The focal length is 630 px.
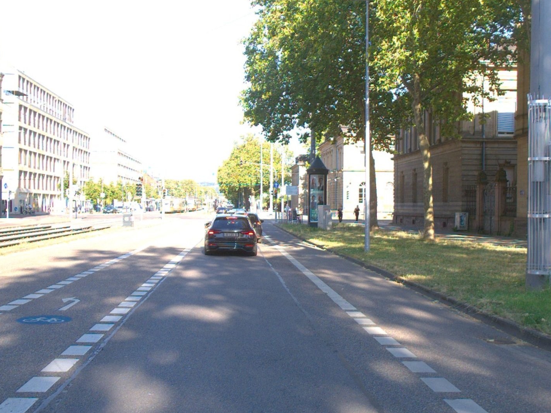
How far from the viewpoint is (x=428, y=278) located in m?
13.7

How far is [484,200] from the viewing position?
1405 inches

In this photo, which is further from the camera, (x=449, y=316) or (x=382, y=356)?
(x=449, y=316)

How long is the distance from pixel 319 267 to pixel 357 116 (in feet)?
73.4

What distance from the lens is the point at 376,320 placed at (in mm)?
9334

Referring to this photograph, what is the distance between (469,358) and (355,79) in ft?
93.2

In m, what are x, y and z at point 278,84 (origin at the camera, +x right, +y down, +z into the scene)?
(0.16, -6.12, 33.16)

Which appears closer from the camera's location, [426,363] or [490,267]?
[426,363]

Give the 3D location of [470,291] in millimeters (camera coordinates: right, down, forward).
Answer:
(3514, 1466, 11385)

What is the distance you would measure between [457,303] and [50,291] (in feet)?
24.2

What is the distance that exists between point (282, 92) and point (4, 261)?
21429mm

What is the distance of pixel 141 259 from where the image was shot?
64.4 ft

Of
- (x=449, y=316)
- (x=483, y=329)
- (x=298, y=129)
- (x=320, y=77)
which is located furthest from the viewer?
(x=298, y=129)

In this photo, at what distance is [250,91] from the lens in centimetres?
3500

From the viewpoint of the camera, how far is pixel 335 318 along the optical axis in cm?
935

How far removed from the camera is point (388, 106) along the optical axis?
34.4 metres

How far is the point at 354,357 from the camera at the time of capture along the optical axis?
6882 mm

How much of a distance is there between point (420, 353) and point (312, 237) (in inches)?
1079

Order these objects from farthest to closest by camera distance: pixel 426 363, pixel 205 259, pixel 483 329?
pixel 205 259 > pixel 483 329 > pixel 426 363

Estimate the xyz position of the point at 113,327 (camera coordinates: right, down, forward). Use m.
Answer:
(-2.18, 1.54, 8.38)

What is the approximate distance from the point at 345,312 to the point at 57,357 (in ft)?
16.1

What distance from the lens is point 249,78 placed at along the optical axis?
40.2 meters

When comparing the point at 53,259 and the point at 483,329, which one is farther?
the point at 53,259
